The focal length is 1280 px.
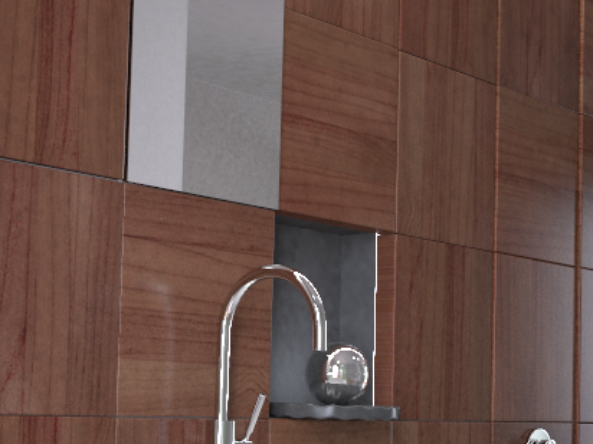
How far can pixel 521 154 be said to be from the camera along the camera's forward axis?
2.54 meters

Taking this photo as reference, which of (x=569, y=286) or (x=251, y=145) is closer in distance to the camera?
(x=251, y=145)

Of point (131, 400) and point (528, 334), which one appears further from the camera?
point (528, 334)

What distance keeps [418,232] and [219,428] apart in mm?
659

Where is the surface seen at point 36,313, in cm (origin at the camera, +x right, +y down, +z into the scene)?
(-33, 12, 159)

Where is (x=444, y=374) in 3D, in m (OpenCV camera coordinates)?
(0.26, 0.27, 2.29)

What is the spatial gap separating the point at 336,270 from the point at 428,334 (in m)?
0.20

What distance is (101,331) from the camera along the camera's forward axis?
1.67m

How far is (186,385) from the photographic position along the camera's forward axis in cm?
179

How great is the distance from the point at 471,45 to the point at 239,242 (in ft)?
2.49

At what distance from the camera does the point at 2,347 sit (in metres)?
1.54

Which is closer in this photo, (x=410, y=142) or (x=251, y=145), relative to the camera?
(x=251, y=145)

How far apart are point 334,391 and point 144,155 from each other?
51 cm

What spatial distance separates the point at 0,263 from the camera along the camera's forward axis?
5.08ft

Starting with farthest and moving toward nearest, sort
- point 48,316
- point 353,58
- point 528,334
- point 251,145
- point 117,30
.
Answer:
point 528,334
point 353,58
point 251,145
point 117,30
point 48,316

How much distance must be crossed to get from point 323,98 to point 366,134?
123 millimetres

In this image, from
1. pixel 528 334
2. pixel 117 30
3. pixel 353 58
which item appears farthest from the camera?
pixel 528 334

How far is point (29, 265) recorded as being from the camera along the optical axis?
158cm

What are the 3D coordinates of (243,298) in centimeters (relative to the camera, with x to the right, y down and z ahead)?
(-8, 11, 189)

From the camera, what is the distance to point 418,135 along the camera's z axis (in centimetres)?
227

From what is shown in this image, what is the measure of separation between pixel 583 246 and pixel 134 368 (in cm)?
128

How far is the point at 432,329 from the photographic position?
227cm

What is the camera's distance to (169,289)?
5.82ft
